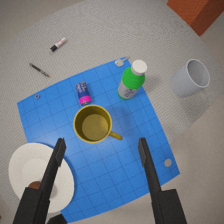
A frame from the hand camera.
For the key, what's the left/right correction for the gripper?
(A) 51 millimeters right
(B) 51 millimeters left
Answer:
(A)
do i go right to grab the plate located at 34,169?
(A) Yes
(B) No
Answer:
(B)
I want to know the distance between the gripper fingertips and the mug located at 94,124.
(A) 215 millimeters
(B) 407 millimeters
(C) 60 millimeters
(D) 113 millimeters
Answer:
(A)
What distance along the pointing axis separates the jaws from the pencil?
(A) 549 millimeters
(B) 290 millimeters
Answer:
(B)
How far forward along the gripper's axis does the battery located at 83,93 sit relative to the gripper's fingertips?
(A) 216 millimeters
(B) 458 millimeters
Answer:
(A)
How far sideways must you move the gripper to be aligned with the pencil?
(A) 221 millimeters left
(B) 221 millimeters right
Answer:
(A)
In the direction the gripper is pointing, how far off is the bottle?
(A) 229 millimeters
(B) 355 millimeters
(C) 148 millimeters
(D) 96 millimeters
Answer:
(C)
